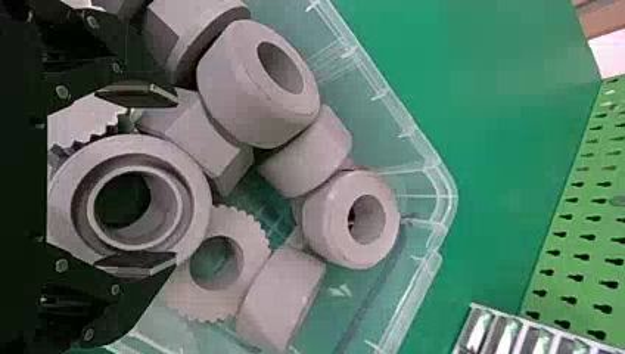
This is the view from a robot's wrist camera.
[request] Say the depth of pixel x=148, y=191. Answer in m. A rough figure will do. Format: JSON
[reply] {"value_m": 0.26}
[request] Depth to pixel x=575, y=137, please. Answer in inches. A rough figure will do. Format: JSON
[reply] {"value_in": 32}
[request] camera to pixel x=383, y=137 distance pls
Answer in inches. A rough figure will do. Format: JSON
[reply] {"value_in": 13}
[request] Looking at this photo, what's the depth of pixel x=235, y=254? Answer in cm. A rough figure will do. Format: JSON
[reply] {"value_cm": 32}
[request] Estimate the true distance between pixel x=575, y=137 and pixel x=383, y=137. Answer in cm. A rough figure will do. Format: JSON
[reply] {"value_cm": 78}
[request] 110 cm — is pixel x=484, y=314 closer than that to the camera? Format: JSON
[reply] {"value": true}
